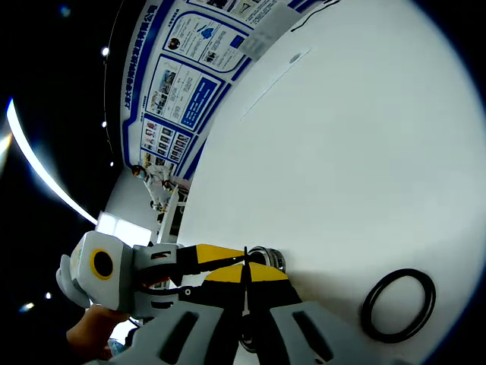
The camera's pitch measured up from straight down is 66°.
